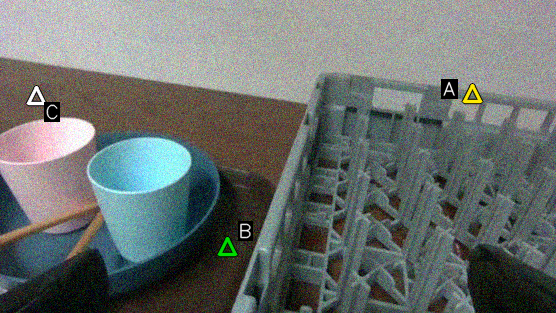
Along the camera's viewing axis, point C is 22.7 inches out.
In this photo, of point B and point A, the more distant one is point A.
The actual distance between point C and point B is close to 17.8 inches.
